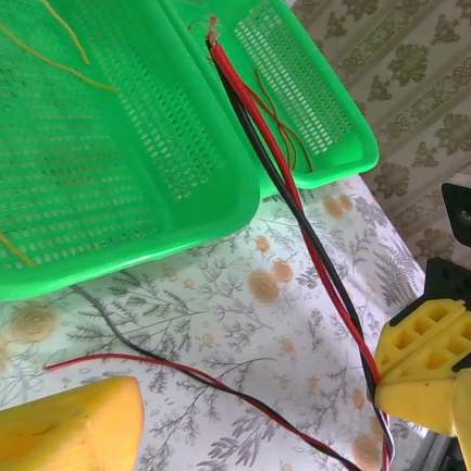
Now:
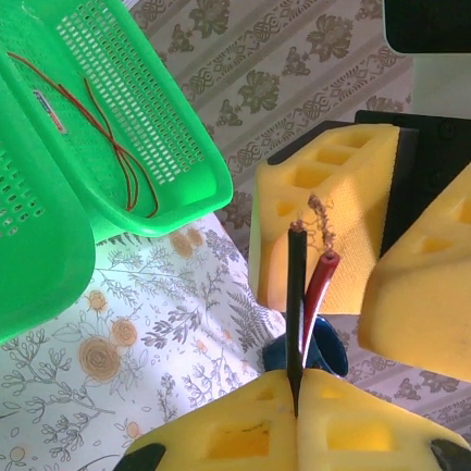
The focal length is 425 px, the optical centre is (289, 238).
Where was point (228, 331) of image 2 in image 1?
[373, 285]
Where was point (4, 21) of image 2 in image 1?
[198, 31]
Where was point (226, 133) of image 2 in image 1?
[376, 108]
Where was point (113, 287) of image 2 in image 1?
[275, 235]
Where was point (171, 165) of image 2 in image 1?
[324, 137]
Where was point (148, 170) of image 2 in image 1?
[305, 142]
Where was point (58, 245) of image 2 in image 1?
[234, 187]
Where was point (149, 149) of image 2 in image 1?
[306, 124]
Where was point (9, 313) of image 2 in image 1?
[203, 225]
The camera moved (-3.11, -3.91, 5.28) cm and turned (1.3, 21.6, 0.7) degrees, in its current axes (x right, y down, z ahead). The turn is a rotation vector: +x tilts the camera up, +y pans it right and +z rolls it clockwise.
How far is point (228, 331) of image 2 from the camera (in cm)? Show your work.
Match in image 1: (373, 285)
Lens distortion: small
Corrected for the turn = (373, 285) rotated by (-1.3, -21.6, -0.7) degrees = (211, 295)
Disparity in y = 295 - 331 = -36 px
Pixels from centre = 295 - 238 = 57 px
Depth = (focal length * move down - pixels from centre * move ahead) / disparity = (425 * (-3.91) - 57 * 5.28) / (-36) = (-1661.75 - 300.96) / (-36) = -1962.71 / (-36) = 54.5 cm
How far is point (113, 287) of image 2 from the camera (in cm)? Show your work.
Match in image 1: (275, 235)
Lens distortion: small
Corrected for the turn = (275, 235) rotated by (-1.3, -21.6, -0.7) degrees = (104, 246)
Disparity in y = 246 - 287 = -41 px
Pixels from centre = 246 - 238 = 8 px
Depth = (focal length * move down - pixels from centre * move ahead) / disparity = (425 * (-3.91) - 8 * 5.28) / (-41) = (-1661.75 - 42.24) / (-41) = -1703.99 / (-41) = 41.6 cm
